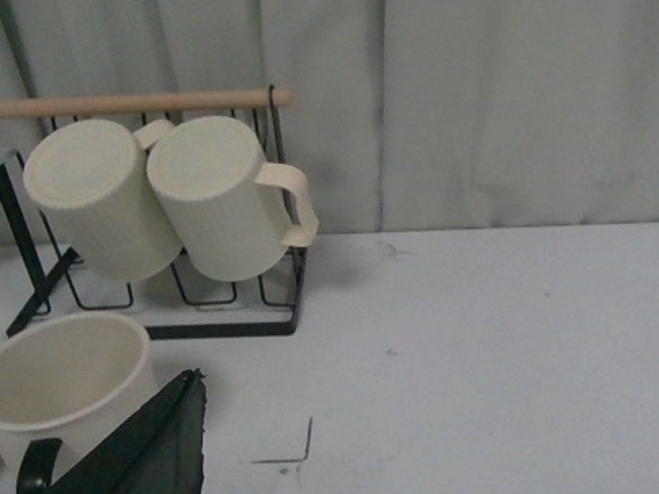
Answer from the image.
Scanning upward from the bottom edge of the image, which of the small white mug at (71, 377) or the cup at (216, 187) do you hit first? the small white mug
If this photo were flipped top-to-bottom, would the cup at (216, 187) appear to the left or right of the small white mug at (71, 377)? right
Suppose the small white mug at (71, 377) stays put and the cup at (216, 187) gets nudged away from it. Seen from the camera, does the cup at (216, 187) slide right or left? right
